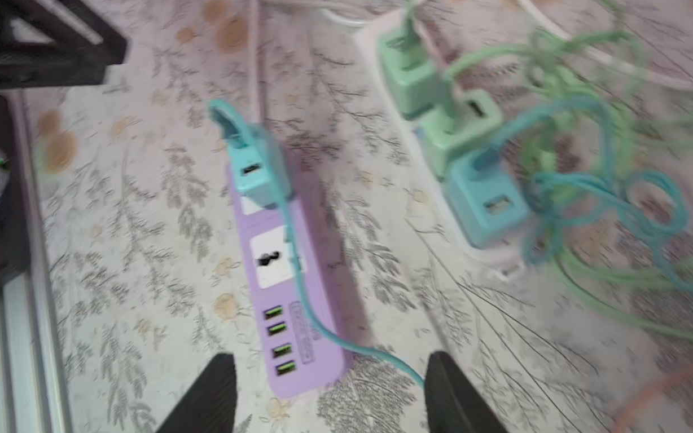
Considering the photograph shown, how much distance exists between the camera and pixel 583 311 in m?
0.248

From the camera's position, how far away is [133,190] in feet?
1.086

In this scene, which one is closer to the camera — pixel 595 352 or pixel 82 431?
pixel 595 352

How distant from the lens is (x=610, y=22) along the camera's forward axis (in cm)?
28.0

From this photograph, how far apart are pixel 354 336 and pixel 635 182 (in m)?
0.207

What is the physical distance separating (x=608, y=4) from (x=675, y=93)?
0.252 feet

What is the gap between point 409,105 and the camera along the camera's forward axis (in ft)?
0.791

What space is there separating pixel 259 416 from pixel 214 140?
0.667ft

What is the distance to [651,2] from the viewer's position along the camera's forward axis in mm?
277

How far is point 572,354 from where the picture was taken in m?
0.246

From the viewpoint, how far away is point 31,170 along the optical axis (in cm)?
36.0

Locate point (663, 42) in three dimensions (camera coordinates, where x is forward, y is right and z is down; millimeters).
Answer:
(269, 228, -118)

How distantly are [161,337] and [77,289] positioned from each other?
0.308ft

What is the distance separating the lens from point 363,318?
0.890ft

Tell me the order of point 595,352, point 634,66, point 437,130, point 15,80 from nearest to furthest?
point 15,80, point 437,130, point 595,352, point 634,66

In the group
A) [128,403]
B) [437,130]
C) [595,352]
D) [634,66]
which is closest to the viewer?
[437,130]

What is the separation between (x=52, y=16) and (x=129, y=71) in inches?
9.97

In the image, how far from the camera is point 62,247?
13.12 inches

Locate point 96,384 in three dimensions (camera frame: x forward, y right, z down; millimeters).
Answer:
(300, -193, 118)

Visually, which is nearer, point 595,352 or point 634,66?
point 595,352

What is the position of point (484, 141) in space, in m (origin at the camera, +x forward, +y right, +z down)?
(0.209, 0.076, -0.040)

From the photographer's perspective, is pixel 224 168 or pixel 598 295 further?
pixel 224 168

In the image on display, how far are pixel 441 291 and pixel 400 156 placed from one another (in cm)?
9.5
